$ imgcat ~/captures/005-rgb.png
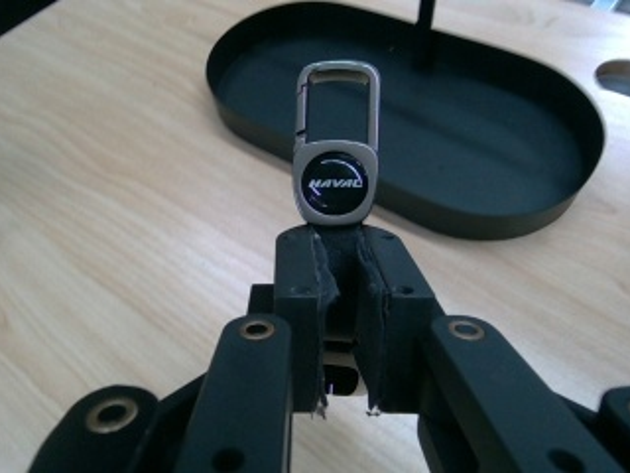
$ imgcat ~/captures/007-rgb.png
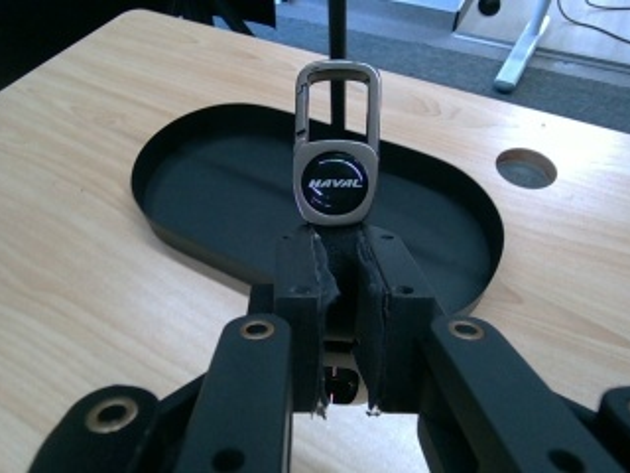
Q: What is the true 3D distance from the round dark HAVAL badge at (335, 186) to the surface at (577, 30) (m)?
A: 2.076m
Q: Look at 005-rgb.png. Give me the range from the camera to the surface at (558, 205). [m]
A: 0.254m
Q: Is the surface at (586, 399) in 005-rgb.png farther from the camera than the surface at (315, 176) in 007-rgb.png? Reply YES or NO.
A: YES
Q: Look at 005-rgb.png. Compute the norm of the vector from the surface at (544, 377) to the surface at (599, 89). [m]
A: 0.239m
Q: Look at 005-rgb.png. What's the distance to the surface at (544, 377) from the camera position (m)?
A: 0.231m
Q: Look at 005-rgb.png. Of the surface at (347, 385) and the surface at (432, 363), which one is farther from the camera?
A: the surface at (347, 385)
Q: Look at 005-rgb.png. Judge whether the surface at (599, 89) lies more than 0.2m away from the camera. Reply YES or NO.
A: YES
